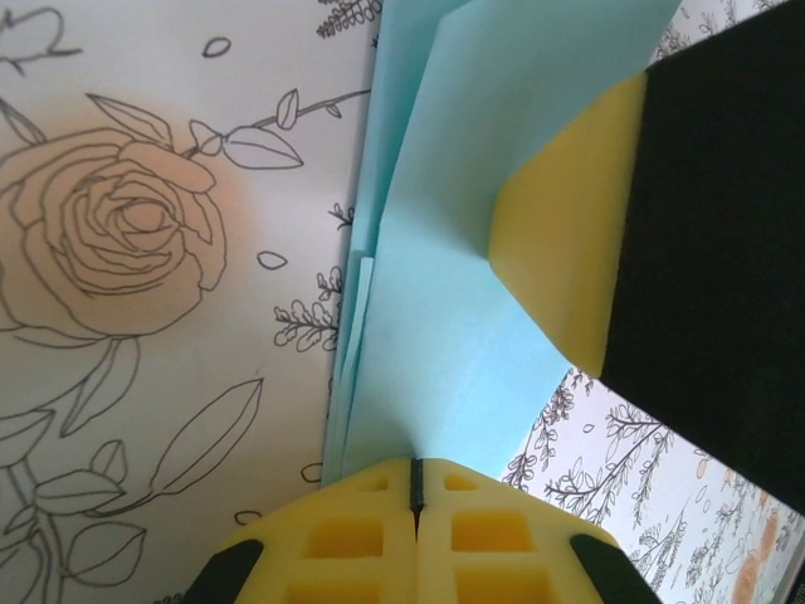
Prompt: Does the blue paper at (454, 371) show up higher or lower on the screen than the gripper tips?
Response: In the photo, the blue paper at (454, 371) appears higher than the gripper tips.

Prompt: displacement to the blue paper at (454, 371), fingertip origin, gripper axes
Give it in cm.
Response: It's 0.8 centimeters right, 1.6 centimeters up and 1.4 centimeters forward.

